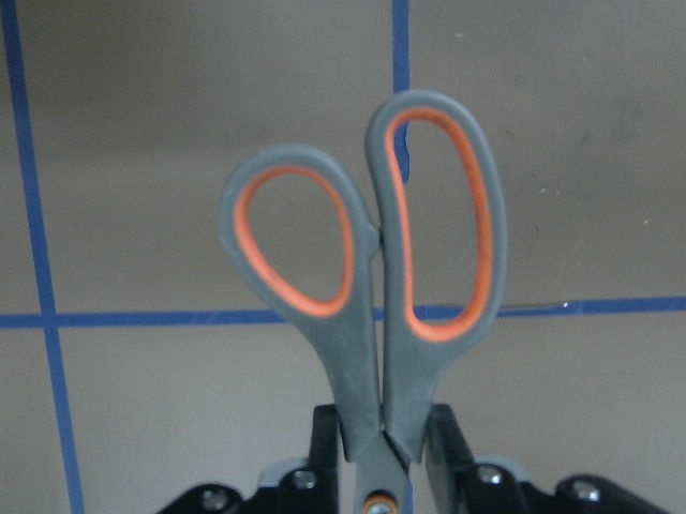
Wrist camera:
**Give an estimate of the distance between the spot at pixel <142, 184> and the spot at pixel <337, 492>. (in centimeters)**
27.5 cm

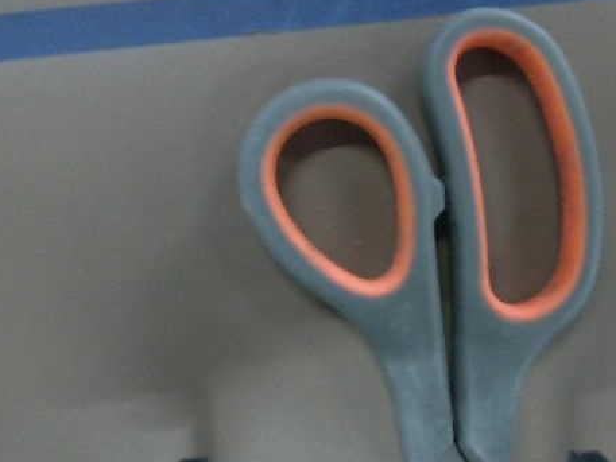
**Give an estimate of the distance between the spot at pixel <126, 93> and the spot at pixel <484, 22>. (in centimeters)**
8.5 cm

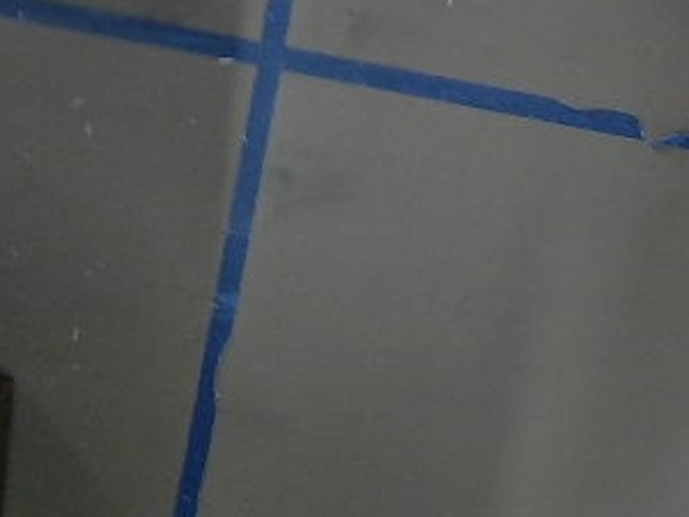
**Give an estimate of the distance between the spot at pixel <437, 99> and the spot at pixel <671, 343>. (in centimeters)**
14.8 cm

